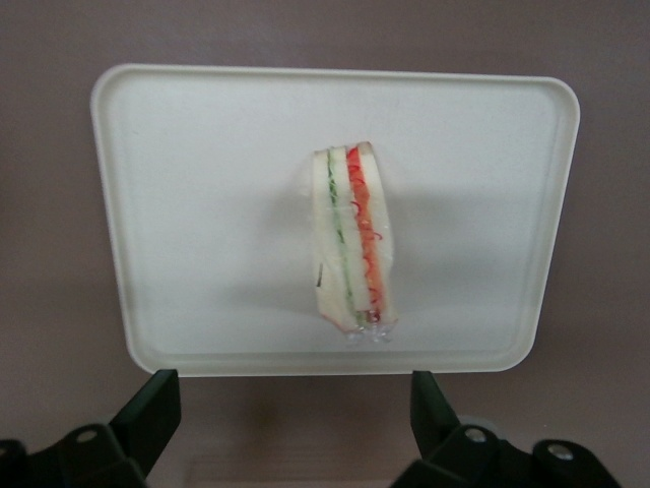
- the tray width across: 268 millimeters
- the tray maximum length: 382 millimeters
